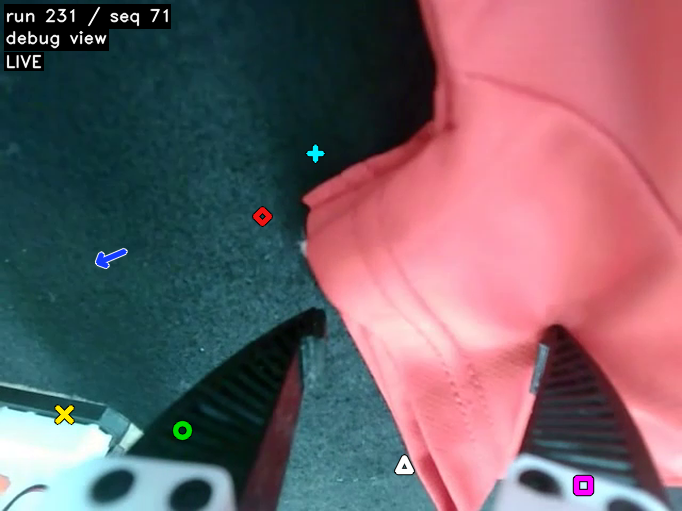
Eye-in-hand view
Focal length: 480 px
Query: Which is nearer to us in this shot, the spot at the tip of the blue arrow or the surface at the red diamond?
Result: surface at the red diamond
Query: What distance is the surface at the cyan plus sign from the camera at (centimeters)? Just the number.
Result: 11.0
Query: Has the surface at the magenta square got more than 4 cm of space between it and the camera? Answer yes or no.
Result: yes
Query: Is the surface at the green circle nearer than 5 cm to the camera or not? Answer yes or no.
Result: no
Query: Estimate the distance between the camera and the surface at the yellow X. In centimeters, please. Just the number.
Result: 20.0
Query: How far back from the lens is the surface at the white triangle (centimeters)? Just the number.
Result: 17.9
